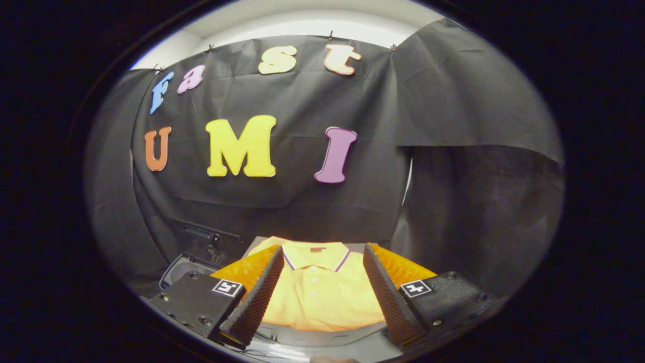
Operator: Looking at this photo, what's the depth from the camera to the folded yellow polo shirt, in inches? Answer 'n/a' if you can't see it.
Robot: 7.8 in
